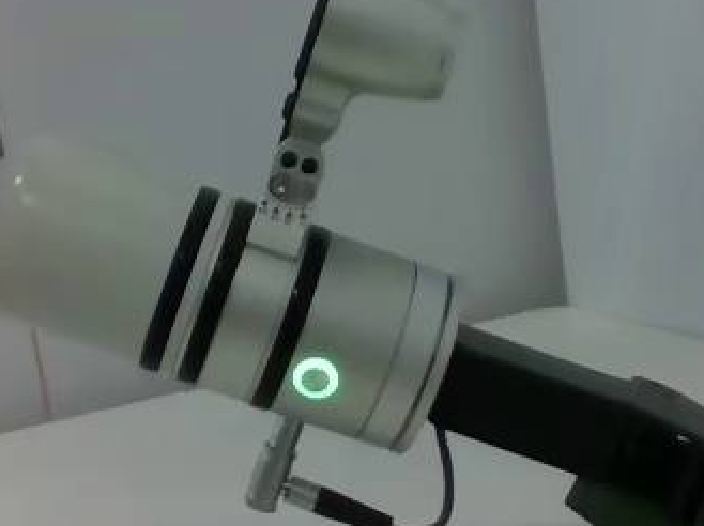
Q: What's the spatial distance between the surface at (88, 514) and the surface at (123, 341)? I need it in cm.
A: 30.3 cm.
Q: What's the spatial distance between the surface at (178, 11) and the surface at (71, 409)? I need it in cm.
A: 26.2 cm.
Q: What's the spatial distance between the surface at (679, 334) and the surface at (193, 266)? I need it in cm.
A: 53.6 cm.
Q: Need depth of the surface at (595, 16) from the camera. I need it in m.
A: 0.840 m.
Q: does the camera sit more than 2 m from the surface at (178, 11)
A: No.
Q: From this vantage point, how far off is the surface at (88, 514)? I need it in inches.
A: 25.6 in.
